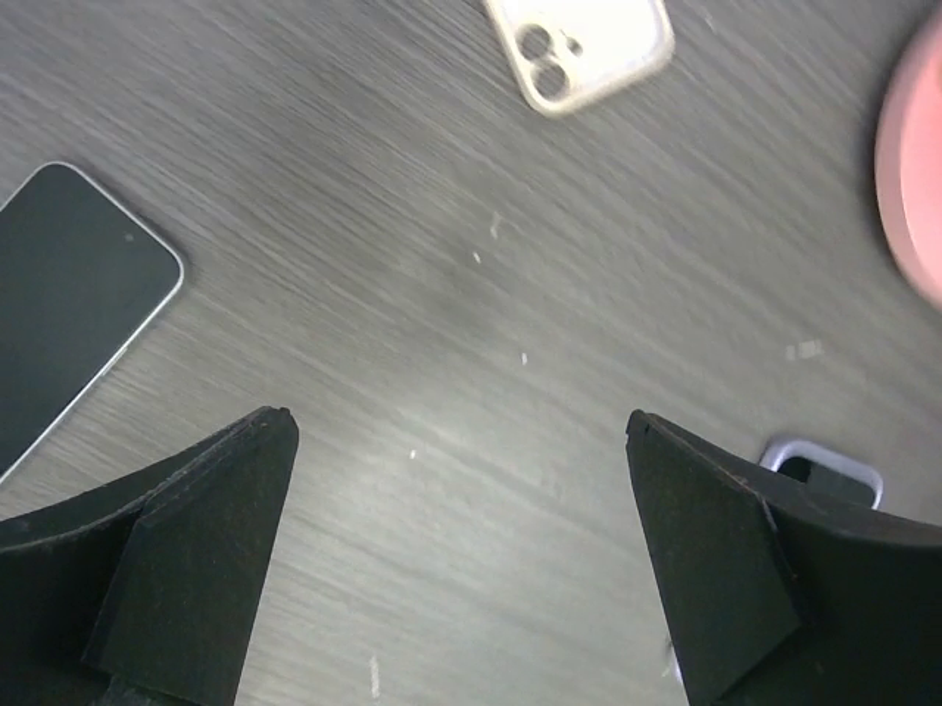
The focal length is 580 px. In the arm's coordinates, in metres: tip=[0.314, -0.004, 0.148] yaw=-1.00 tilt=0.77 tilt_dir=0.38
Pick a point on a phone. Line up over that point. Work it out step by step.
Phone: pixel (574, 52)
Spot straight below the gripper: (412, 360)
Error right in the image: about 0.078 m
Error up in the image: about 0.145 m
Image right, in the arm's axes = (cos(yaw), sin(yaw)) = (cos(-1.00), sin(-1.00)) = (0.540, -0.841)
Image up, in the arm's axes = (-sin(yaw), cos(yaw)) = (0.841, 0.540)
Move = error right * image right + error up * image up = 0.078 * (0.540, -0.841) + 0.145 * (0.841, 0.540) = (0.164, 0.013) m
Target = tip + move = (0.314, -0.004) + (0.164, 0.013) = (0.478, 0.009) m
Distance to move = sqrt(0.164^2 + 0.013^2) = 0.165 m
Lined up before the move (within 0.02 m)? 0.165 >= 0.02, so no
